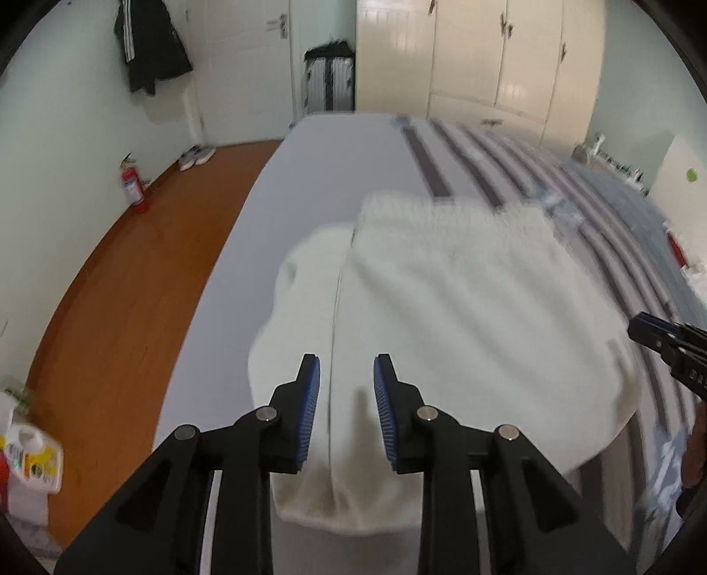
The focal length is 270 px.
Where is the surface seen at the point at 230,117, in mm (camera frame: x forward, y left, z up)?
(1604, 886, 1312)

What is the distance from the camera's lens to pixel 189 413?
0.595 ft

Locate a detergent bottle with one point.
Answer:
[31, 460]

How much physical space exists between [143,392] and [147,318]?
0.947 ft

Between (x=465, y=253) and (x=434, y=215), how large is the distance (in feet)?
0.150

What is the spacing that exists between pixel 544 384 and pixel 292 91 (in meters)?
2.053

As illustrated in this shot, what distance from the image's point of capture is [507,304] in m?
0.177

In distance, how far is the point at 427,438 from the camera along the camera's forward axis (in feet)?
0.219

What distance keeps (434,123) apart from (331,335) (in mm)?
814

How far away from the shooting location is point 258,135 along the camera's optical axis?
1.741m

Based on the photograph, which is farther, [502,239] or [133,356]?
[133,356]

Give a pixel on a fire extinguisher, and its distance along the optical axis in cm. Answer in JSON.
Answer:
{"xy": [131, 186], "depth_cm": 105.4}

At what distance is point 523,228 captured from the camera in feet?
0.711

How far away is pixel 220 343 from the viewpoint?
0.228 metres

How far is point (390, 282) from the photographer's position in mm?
185

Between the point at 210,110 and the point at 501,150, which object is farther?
the point at 210,110

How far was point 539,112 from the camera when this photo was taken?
3.391 feet

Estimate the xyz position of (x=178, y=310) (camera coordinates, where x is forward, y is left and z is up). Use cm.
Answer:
(83.9, 60.8, -6.6)
